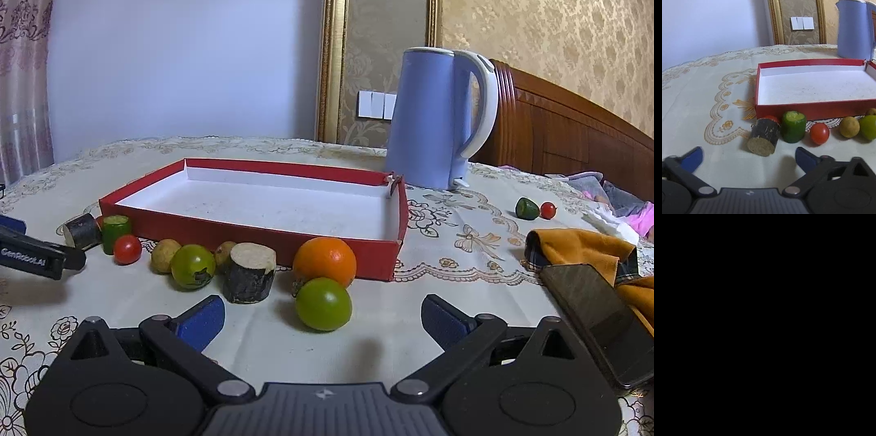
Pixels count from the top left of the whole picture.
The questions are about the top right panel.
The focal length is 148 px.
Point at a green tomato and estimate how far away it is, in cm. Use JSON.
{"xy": [871, 126], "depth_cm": 14.1}
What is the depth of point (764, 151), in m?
0.166
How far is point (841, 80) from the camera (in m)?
0.287
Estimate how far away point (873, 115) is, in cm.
14.7
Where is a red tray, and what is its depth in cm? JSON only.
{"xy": [822, 108], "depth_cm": 18.9}
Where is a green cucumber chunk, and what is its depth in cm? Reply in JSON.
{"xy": [793, 128], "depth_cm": 17.2}
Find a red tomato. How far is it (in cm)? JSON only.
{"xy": [819, 133], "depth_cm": 16.0}
